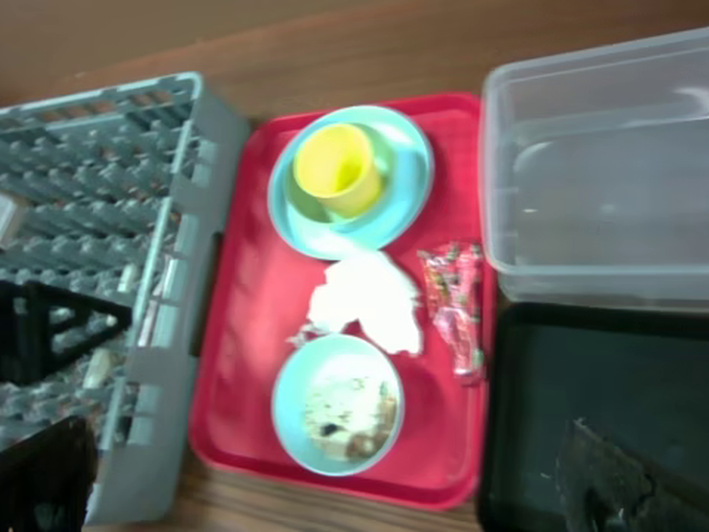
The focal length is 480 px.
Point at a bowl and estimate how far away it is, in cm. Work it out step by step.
Pixel: (340, 355)
Edges: (338, 334), (338, 475)
Span in pixels = 475 - 334 = 141 px
Actual span ≈ 12.4 cm
Distance from the camera = focal length · actual span / span in pixels = 480 · 12.4 / 141 = 42.2 cm
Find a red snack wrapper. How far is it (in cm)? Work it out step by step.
Pixel: (452, 265)
Edges: (429, 313), (480, 313)
Span in pixels = 480 - 429 = 51 px
Actual span ≈ 4.5 cm
Distance from the camera = focal length · actual span / span in pixels = 480 · 4.5 / 51 = 42.4 cm
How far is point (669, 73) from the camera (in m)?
0.376
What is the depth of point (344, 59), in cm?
60.4
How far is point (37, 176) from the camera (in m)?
0.731
